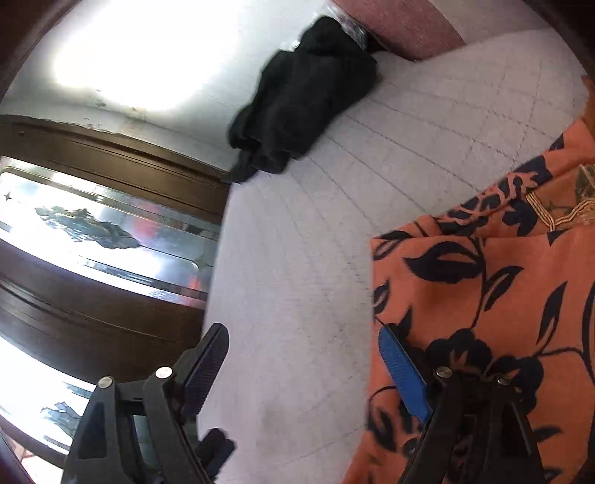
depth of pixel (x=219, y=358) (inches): 4
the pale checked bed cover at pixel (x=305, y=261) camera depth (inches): 10
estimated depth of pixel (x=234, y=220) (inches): 19
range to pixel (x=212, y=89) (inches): 23
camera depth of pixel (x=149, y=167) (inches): 29
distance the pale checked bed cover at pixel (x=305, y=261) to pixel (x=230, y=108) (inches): 30
